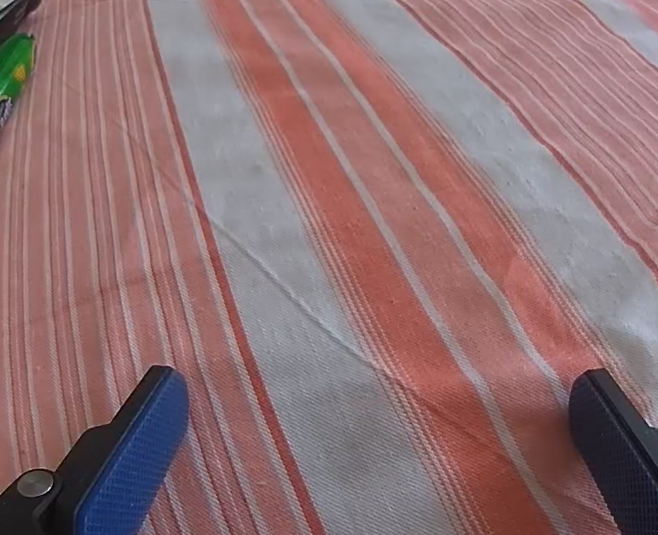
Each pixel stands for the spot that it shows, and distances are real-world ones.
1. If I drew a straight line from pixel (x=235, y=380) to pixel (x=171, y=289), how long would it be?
1.3 in
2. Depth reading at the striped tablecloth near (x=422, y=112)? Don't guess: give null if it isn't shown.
6.7 in
